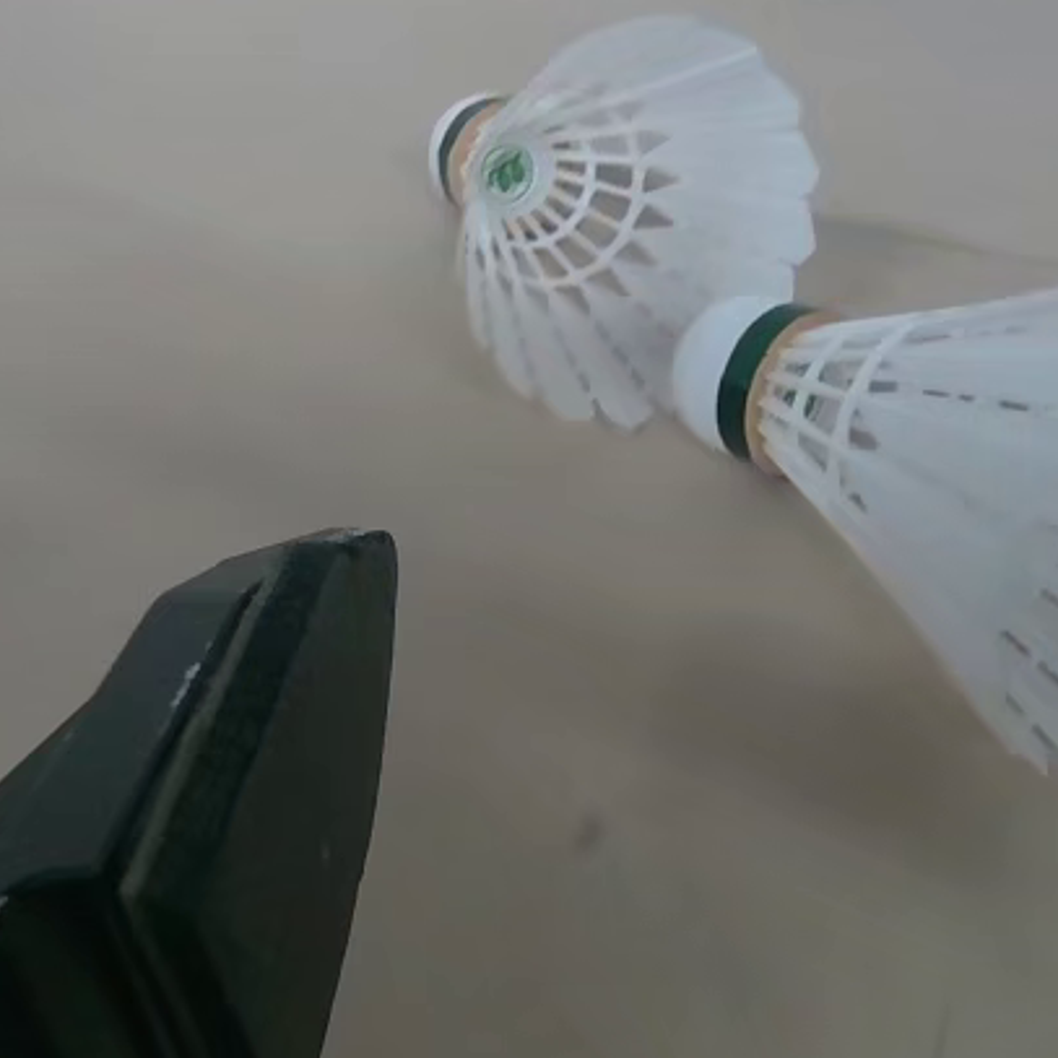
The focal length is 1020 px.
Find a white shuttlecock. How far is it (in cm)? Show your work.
Position in the image: (957, 438)
Edges: (979, 305), (1016, 753)
Size in pixels = √((1016 − 979)² + (753 − 305)²) = 450 px
Physical size ≈ 5.4 cm
Depth = focal length × physical size / size in pixels = 1020 × 5.4 / 450 = 12.2 cm
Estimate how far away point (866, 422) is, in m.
0.122
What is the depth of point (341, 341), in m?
0.177
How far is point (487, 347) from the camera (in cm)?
17.2
